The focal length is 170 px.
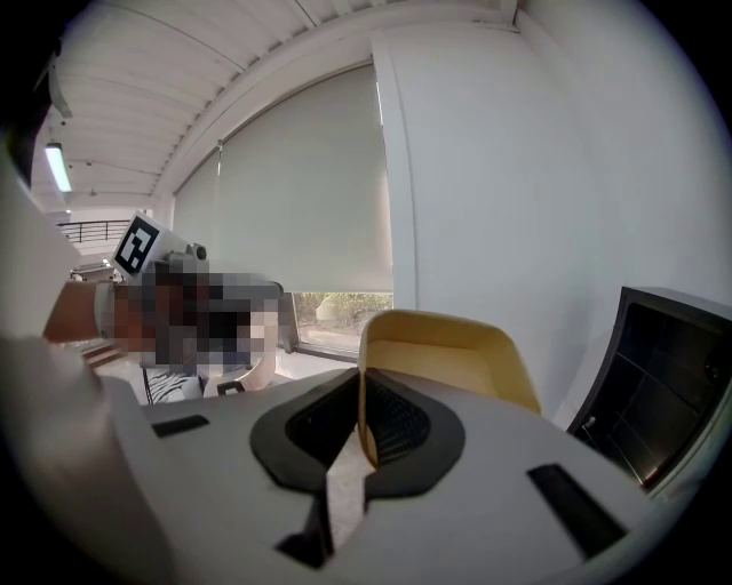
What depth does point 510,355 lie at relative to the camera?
14.5 centimetres

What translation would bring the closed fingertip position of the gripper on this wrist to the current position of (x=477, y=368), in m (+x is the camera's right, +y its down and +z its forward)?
(0.123, 0.031, 0.048)

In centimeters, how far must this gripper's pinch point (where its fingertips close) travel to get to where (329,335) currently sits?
130.4

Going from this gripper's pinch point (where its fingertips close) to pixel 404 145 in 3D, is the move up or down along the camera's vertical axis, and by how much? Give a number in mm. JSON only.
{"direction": "up", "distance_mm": 657}

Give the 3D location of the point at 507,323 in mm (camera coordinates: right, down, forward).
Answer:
(580, 145, 594)

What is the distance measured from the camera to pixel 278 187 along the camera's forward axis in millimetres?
1043

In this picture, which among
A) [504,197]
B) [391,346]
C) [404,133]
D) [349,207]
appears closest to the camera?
[391,346]

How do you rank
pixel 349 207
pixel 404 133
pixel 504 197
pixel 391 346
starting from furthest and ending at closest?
pixel 349 207
pixel 404 133
pixel 504 197
pixel 391 346

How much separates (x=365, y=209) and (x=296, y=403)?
3.137 ft

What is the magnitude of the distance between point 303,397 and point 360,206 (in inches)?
38.02

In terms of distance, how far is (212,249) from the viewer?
141.3 cm

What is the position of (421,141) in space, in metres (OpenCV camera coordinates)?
(0.227, -0.619, 0.574)

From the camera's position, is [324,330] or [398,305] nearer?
[398,305]

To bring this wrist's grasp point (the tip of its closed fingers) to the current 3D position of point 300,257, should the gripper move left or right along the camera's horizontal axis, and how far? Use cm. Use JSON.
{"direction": "left", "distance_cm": 43.0}

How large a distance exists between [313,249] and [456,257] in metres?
0.804

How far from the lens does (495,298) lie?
0.596 m

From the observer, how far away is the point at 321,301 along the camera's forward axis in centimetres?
129.3

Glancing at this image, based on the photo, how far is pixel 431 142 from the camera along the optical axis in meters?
0.562

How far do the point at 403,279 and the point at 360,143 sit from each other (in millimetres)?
833

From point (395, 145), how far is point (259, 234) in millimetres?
1114

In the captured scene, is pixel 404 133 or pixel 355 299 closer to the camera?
pixel 404 133

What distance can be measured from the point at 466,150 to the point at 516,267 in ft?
1.680

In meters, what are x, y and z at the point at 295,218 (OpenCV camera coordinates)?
(-0.467, -0.460, 1.039)

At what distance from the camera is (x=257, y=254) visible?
119.6cm

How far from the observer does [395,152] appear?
61.4 centimetres

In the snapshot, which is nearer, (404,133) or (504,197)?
(504,197)

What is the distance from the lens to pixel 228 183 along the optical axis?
120.8cm
